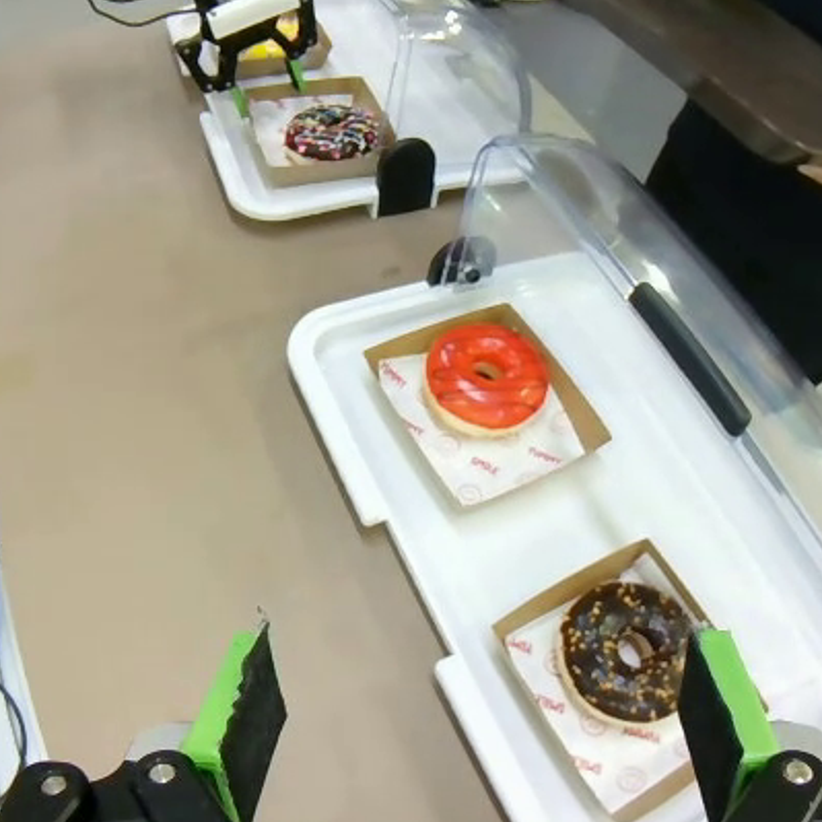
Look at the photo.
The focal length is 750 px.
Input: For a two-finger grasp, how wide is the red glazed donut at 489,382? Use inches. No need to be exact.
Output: 3 in
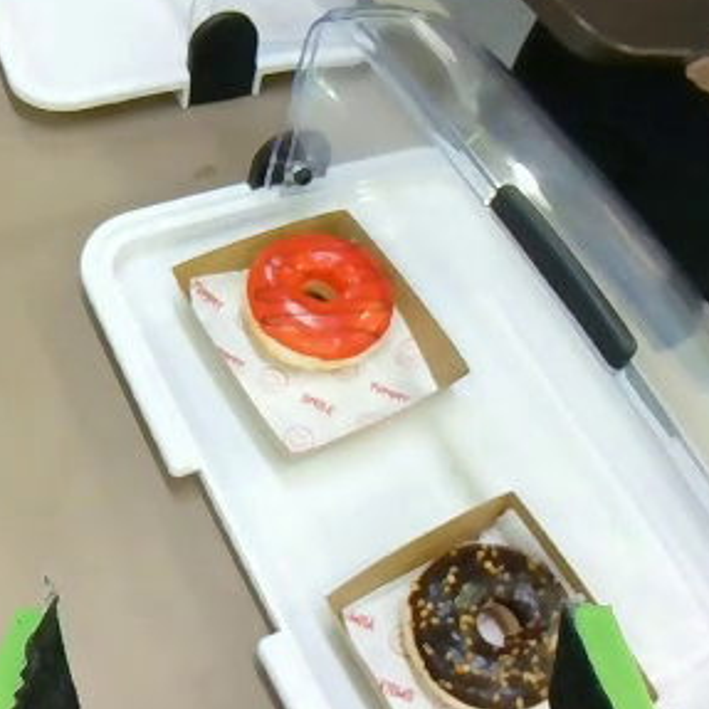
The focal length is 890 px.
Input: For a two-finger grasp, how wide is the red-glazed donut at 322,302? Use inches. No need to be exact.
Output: 3 in
